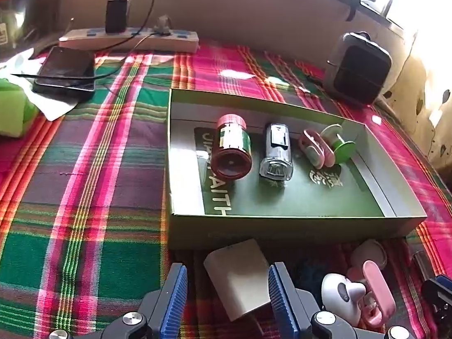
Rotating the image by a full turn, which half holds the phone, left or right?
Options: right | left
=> left
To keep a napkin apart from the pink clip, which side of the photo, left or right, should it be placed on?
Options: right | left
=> left
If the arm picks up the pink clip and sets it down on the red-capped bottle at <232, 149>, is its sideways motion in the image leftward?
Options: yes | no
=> yes
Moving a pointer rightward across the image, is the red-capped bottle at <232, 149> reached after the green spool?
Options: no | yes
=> no
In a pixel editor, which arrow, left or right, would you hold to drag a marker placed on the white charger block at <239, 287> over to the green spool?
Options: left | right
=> right
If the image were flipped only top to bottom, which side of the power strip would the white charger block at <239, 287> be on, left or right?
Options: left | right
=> right
